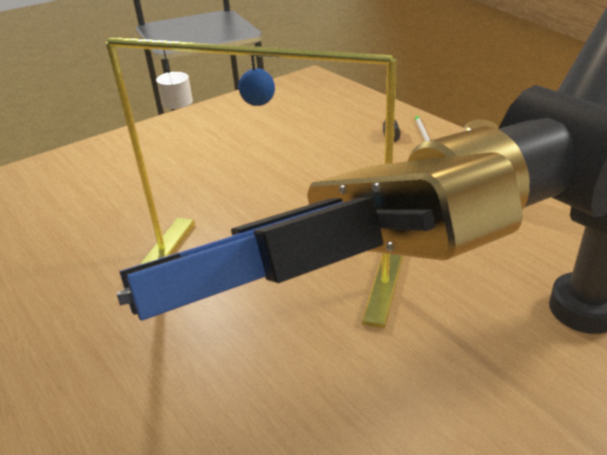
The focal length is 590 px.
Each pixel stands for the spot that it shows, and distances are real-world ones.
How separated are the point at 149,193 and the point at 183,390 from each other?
28.6 centimetres

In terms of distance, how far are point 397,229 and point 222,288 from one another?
90 millimetres

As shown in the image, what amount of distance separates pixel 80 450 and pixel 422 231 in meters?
0.518

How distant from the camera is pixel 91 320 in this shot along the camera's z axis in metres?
0.791

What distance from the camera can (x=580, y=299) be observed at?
0.709m

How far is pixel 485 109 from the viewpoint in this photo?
9.030 ft

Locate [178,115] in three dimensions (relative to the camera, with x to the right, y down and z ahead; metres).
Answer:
(-0.272, -0.246, 1.300)

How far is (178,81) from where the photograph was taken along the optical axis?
0.687 meters

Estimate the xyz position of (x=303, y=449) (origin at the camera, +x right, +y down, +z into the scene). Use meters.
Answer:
(0.001, 0.232, 0.613)

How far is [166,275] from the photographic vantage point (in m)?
0.255

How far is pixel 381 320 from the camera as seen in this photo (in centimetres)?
73.9

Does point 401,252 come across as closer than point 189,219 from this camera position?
Yes

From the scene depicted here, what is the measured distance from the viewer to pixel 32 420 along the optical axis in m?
0.668

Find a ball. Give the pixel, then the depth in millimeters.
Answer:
(256, 87), 666 millimeters

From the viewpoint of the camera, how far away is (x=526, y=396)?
64.6 centimetres

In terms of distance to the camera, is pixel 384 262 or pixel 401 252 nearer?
pixel 401 252

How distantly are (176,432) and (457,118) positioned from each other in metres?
2.340

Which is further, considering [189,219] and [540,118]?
[189,219]

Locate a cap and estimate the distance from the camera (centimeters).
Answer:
(174,90), 68.8 centimeters
